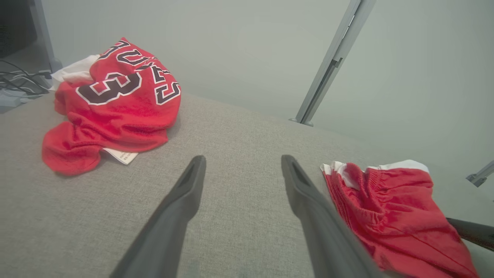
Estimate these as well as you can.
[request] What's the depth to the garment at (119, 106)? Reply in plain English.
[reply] From where the picture was taken, the garment at (119, 106) is about 9.6 inches away.
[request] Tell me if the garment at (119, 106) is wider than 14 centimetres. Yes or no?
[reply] yes
